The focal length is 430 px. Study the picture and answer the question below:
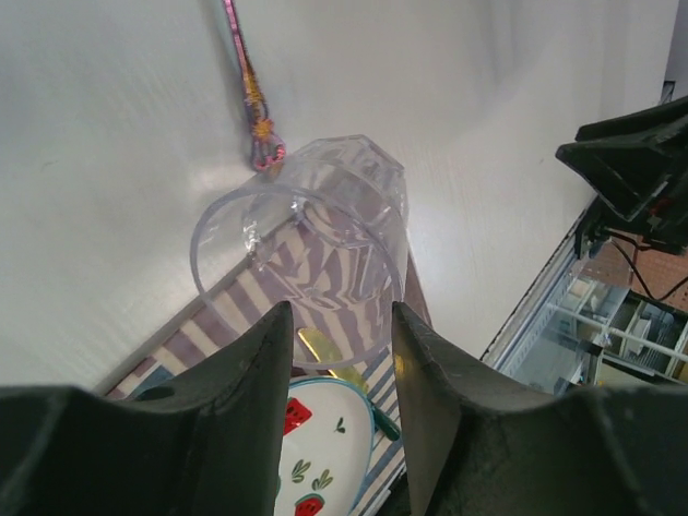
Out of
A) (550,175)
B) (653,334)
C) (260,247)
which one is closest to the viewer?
(260,247)

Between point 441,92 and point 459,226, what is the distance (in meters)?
0.123

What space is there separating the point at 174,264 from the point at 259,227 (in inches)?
1.86

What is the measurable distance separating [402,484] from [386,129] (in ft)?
1.222

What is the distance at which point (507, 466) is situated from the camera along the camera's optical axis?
2.02 inches

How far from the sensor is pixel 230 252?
0.219 metres

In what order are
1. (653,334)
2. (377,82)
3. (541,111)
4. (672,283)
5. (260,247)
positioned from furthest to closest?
(653,334)
(672,283)
(541,111)
(377,82)
(260,247)

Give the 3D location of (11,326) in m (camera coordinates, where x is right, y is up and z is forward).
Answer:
(-0.126, -0.026, 0.160)

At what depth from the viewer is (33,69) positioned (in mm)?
143

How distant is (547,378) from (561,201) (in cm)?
38.9

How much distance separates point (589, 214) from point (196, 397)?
706 mm

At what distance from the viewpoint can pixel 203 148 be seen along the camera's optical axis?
0.631 feet

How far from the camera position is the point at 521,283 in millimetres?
538

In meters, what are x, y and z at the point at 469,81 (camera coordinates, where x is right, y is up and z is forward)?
(0.096, 0.135, 0.323)

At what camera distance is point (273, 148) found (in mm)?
216

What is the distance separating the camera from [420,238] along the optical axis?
0.342 m

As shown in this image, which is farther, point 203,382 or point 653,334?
point 653,334

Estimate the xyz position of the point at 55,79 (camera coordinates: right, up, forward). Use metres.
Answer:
(-0.100, 0.062, 0.147)

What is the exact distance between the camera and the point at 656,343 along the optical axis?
12.900 ft

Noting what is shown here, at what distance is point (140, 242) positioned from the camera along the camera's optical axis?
18.5 centimetres

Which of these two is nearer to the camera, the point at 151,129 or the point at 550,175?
the point at 151,129

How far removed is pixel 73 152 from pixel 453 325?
0.367 metres

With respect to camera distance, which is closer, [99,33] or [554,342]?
[99,33]
